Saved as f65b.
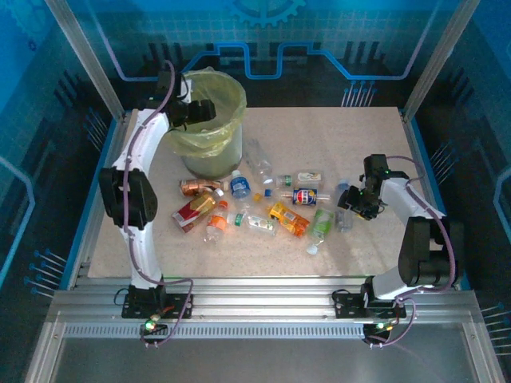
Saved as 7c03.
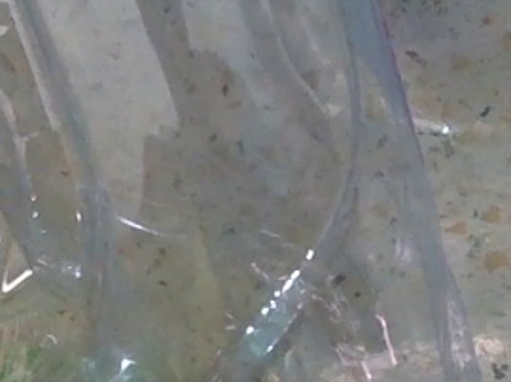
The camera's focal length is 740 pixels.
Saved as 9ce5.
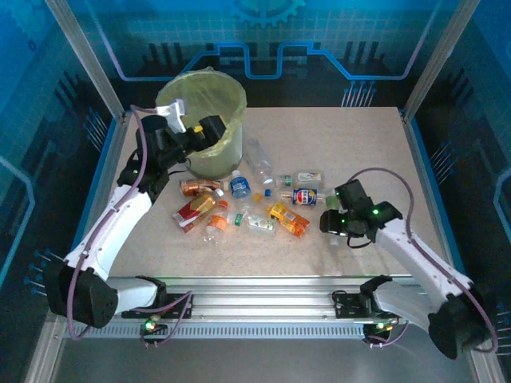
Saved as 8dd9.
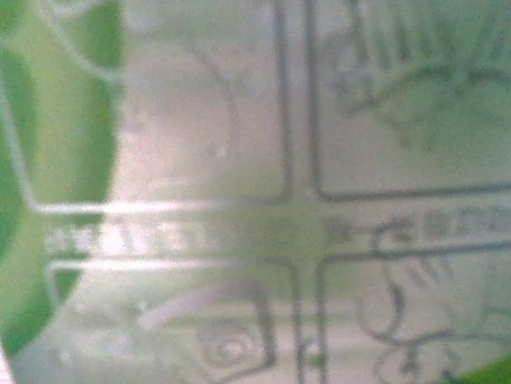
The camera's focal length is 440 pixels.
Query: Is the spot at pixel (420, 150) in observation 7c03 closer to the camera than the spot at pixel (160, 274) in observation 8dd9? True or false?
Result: false
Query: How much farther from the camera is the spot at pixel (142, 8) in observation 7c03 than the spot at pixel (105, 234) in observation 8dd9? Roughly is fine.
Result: 3 inches
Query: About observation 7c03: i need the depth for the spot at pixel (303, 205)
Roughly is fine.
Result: around 5 inches
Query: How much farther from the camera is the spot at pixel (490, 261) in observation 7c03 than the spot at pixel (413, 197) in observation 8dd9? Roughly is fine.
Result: 3 inches
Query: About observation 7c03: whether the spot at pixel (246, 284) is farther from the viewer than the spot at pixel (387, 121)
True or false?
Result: true
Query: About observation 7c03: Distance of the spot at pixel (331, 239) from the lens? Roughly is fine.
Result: around 5 inches
